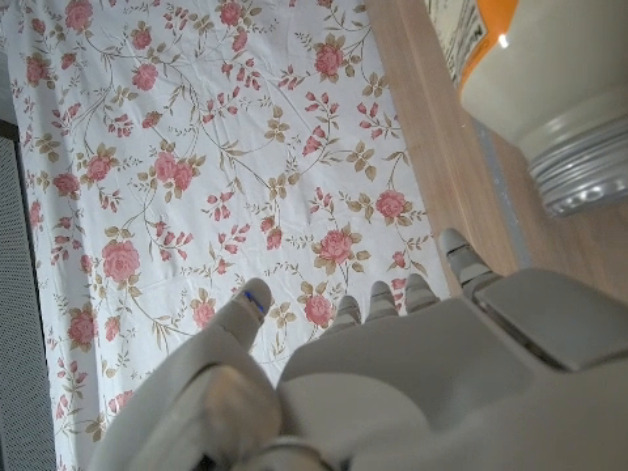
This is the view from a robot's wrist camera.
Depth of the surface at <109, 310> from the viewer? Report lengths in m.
0.579 metres
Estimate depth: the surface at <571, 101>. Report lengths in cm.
9.7 centimetres
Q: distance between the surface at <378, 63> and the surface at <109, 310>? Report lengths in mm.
688 millimetres
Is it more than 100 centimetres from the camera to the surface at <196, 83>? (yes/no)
No
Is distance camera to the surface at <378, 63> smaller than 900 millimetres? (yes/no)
Yes
